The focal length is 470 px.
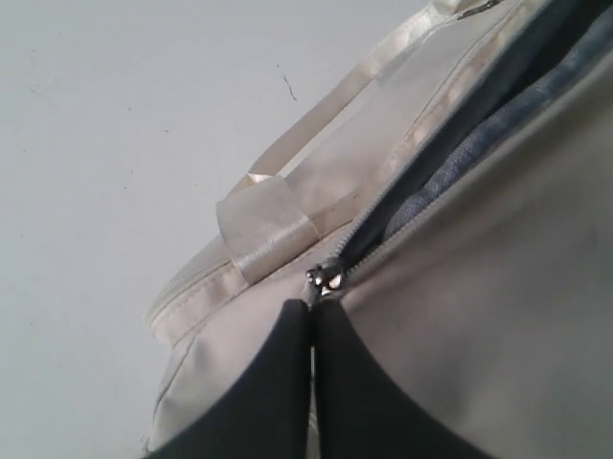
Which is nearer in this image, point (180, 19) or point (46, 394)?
point (46, 394)

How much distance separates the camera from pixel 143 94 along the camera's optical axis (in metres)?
0.477

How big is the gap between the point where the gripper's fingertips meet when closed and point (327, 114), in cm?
33.7

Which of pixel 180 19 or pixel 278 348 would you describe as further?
pixel 180 19

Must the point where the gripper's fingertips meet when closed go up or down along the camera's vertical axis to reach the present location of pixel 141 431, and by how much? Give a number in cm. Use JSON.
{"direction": "down", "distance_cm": 14.5}

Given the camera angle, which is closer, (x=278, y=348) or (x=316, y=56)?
(x=278, y=348)

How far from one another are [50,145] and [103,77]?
0.087 m

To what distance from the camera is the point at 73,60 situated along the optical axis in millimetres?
503

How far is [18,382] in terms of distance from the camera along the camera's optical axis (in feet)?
1.329

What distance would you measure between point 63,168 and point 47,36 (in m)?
0.165

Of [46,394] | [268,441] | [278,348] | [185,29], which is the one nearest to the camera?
[268,441]

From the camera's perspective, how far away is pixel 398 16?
0.456 metres

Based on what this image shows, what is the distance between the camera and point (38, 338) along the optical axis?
0.414m

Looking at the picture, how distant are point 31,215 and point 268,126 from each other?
0.241 m

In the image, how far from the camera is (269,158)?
433 mm

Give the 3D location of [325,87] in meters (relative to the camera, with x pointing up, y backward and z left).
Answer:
(0.114, -0.445, -0.019)

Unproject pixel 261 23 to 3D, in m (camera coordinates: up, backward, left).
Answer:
(0.187, -0.480, 0.044)

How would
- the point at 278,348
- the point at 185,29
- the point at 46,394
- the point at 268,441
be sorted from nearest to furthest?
the point at 268,441 → the point at 278,348 → the point at 46,394 → the point at 185,29

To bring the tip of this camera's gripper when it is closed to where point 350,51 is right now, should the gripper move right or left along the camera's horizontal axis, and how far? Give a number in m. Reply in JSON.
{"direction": "right", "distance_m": 0.041}

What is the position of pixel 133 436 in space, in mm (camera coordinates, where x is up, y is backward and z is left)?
(-181, -378, 136)

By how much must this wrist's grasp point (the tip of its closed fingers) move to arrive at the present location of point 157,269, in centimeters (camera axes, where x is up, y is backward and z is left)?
(-2.2, -29.7, 13.2)

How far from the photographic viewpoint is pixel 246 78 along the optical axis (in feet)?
1.516

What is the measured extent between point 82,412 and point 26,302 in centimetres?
11.3

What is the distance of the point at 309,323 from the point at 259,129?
35.8 centimetres

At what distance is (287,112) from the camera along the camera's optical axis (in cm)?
44.3

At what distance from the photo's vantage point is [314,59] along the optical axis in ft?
1.497
